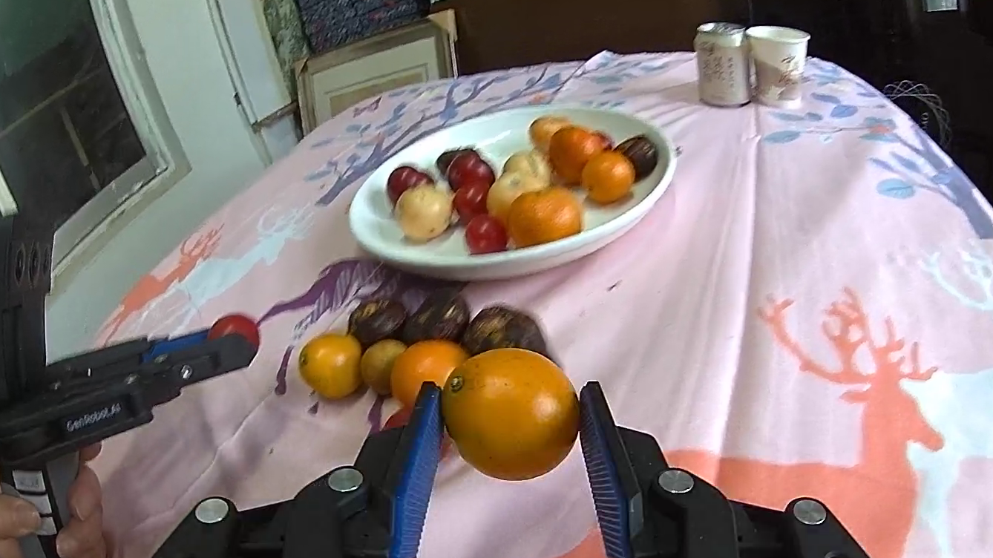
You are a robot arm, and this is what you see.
Interpolating halfway from the big orange at pixel (545,214) toward the paper cup, is the new point to the right or left of where you started?
Options: right | left
Answer:
right
A point further along the ray from the big orange at pixel (545,214) past the paper cup lies on which side of the paper cup, right or left?
Options: right | left
Answer:
right
